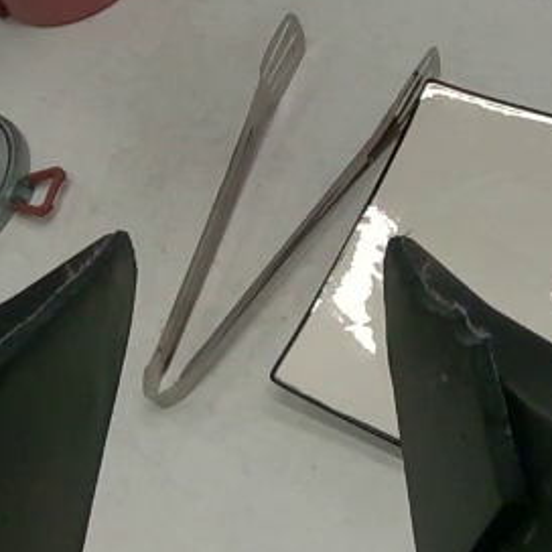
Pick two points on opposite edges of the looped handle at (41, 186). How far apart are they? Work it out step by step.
True size ≈ 3.6 cm
Opposite edges: (29, 216), (49, 169)
Apparent size = √((49 − 29)² + (216 − 169)²) = 51 px
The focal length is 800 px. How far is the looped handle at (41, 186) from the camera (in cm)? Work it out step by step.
Distance from the camera = focal length × true size / apparent size = 800 × 3.6 / 51 = 56.5 cm
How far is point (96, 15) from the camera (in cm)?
65.9
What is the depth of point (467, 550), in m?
0.08
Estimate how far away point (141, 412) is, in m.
0.45
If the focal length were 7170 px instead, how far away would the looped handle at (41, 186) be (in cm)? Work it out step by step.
Distance from the camera = focal length × true size / apparent size = 7170 × 3.6 / 51 = 506.1 cm
